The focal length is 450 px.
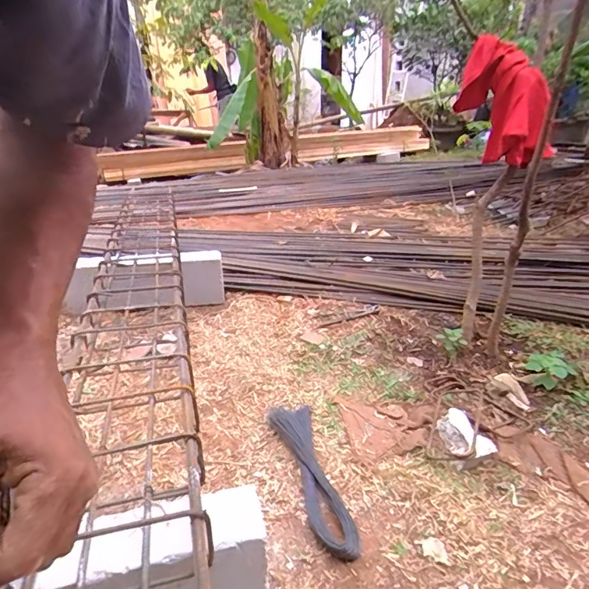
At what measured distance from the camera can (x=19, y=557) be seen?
20.6 cm

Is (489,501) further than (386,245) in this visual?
No

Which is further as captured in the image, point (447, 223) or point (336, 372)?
point (447, 223)

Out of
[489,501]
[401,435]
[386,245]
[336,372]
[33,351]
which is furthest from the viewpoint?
[386,245]

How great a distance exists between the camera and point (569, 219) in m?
2.438

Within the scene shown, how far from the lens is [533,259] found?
81.54 inches

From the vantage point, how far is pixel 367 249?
2.136 m

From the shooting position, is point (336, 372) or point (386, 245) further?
point (386, 245)

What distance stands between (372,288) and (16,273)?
1611 mm

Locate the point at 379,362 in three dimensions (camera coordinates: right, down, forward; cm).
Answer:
(26.0, 20.9, 136.8)

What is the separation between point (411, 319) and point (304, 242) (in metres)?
0.818

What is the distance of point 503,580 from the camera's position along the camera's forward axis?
756 millimetres

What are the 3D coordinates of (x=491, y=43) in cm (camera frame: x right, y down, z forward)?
(51.8, -66.2, 117.3)

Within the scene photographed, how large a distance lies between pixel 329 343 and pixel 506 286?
24.88 inches

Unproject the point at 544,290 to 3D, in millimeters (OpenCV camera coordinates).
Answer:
(1023, -14, 1820)

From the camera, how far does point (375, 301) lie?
1.689 meters

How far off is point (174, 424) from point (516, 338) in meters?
1.124

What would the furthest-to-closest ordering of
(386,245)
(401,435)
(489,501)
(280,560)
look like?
(386,245) > (401,435) > (489,501) > (280,560)

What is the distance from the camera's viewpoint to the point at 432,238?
229.4cm

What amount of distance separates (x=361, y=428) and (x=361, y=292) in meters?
0.716

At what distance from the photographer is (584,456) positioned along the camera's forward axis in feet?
3.183

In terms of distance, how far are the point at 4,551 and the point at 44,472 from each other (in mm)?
35

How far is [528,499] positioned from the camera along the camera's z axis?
2.946 ft
